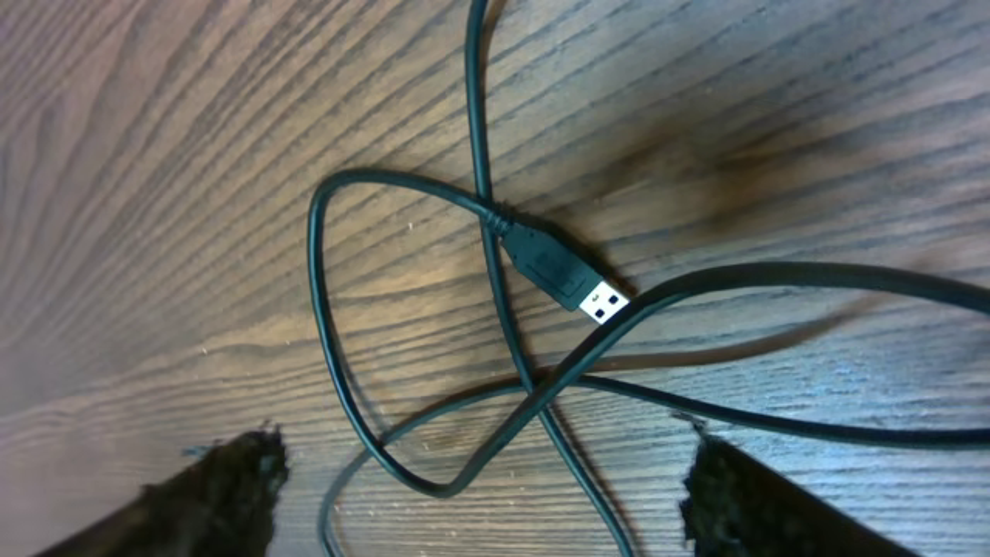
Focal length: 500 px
Operator: Okay, and how long is the connector near <554, 265>?
Robot: close to 3.8 centimetres
Operator: How much jaw opening does the connector near <554, 265> require?
Robot: 1.6 centimetres, roughly.
Operator: What's the distance from my viewpoint to the connector near <554, 265>?
Robot: That's 14.0 centimetres.
